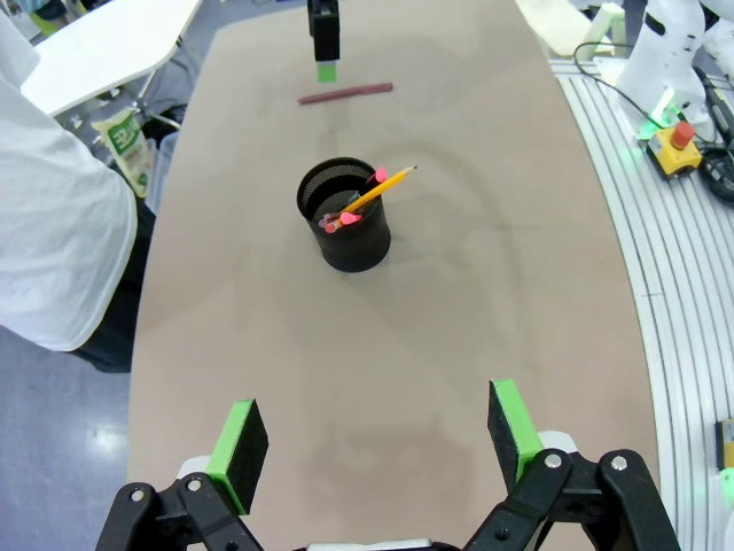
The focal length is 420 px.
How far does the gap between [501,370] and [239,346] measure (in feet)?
0.935

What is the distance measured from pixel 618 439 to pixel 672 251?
1.232 feet

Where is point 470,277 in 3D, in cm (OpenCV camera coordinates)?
(11.2, -1.0, 44.3)

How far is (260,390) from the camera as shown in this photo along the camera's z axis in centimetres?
42.8

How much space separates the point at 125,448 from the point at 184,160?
1.314 meters

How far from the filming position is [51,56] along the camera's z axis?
903 mm

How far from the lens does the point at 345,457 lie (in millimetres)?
391

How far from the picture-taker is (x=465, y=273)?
44.6 centimetres

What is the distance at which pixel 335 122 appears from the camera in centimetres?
55.4

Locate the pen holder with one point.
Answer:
(345,214)

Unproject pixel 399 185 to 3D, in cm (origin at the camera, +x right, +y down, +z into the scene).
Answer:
(3.9, -12.4, 49.9)

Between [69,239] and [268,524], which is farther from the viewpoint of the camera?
[69,239]

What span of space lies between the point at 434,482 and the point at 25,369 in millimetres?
2134

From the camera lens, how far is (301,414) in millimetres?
413

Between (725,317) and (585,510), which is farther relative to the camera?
(725,317)

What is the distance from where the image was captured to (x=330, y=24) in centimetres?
37.0

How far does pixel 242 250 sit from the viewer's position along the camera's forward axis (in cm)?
49.5

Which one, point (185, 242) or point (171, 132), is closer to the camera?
point (185, 242)

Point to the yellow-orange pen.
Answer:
(375, 189)
